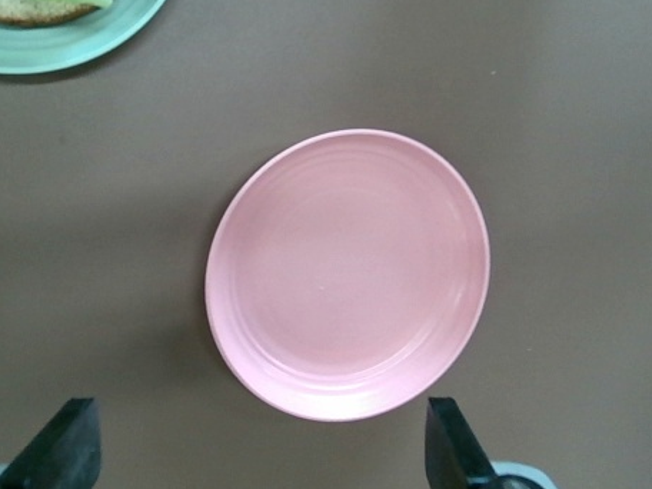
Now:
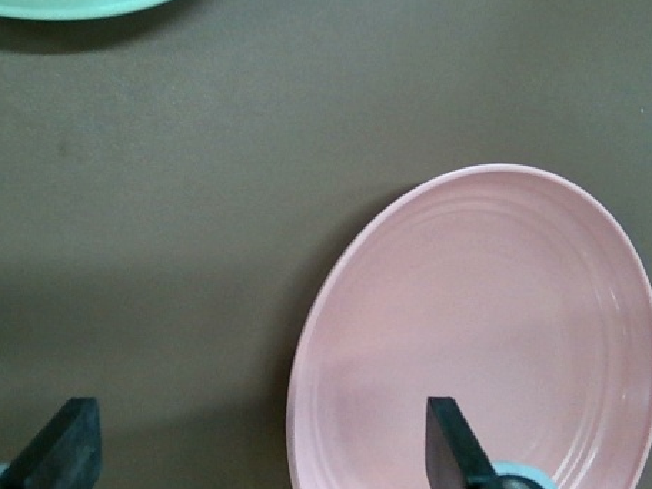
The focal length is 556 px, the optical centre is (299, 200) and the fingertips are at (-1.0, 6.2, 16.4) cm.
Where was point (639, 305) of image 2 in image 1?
[473, 224]
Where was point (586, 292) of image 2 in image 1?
[434, 212]
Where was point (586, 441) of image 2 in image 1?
[437, 314]
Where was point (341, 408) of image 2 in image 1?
[252, 290]
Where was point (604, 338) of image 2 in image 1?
[450, 245]
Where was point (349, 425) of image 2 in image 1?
[259, 301]
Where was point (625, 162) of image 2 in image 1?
[479, 114]
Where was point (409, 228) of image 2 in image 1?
[293, 173]
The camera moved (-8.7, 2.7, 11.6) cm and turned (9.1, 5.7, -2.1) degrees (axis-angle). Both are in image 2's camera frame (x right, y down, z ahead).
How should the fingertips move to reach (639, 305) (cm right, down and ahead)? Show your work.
Same point in image 1: (473, 224)
Lens distortion: small
With the camera's turn undone = (473, 224) rotated by (-9.1, -5.7, 2.1) degrees = (414, 317)
Parallax in x = 414 - 639 = -225 px
Pixels from centre = 414 - 299 = 115 px
Depth = (focal length * move right - pixels from centre * move ahead) / parallax = (556 * (-8.7) - 115 * 11.6) / (-225) = (-4837.2 - 1334) / (-225) = -6171.2 / (-225) = 27.4 cm
Right of the camera ~ 17.0 cm
Down from the camera ~ 5.2 cm
From the fingertips = (right, down, depth) - fingertips = (17.0, 5.2, 27.4) - (-1.0, 6.2, 16.4) = (18.0, -1.0, 11.0) cm
Is that point where the fingertips would close? no
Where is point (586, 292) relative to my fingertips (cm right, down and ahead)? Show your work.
Same point in image 1: (434, 212)
Lens distortion: small
With the camera's turn undone = (434, 212) rotated by (-9.1, -5.7, 2.1) degrees = (376, 304)
Parallax in x = 376 - 586 = -210 px
Pixels from centre = 376 - 299 = 77 px
Depth = (focal length * move right - pixels from centre * move ahead) / parallax = (556 * (-8.7) - 77 * 11.6) / (-210) = (-4837.2 - 893.2) / (-210) = -5730.4 / (-210) = 27.3 cm
Right of the camera ~ 14.3 cm
Down from the camera ~ 4.6 cm
From the fingertips = (right, down, depth) - fingertips = (14.3, 4.6, 27.3) - (-1.0, 6.2, 16.4) = (15.3, -1.6, 10.9) cm
Is that point where the fingertips would close? no
